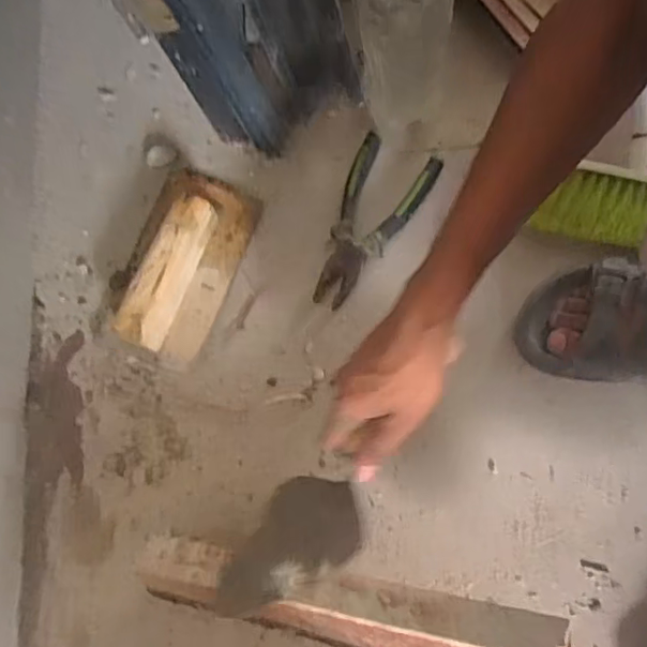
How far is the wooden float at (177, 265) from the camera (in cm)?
59.5
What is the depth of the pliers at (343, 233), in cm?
61.2
